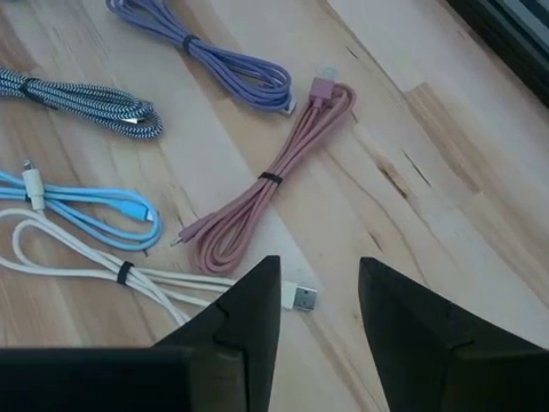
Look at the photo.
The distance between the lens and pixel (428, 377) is 7 centimetres.
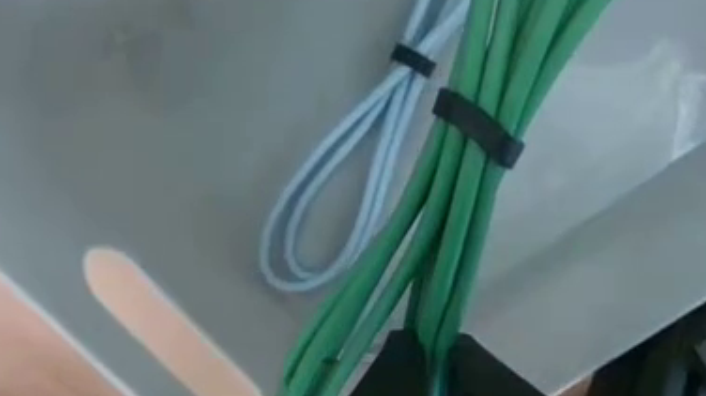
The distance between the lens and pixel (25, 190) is 12 centimetres.
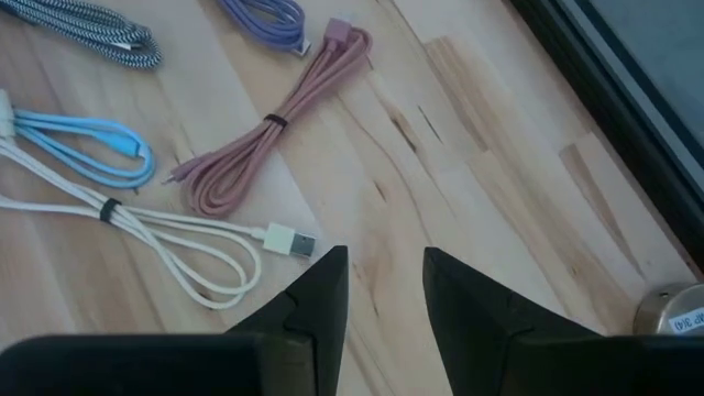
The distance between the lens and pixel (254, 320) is 6 centimetres.
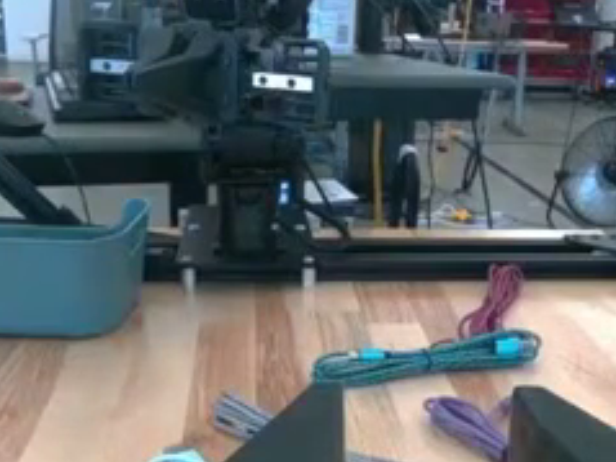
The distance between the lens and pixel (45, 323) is 62 centimetres.
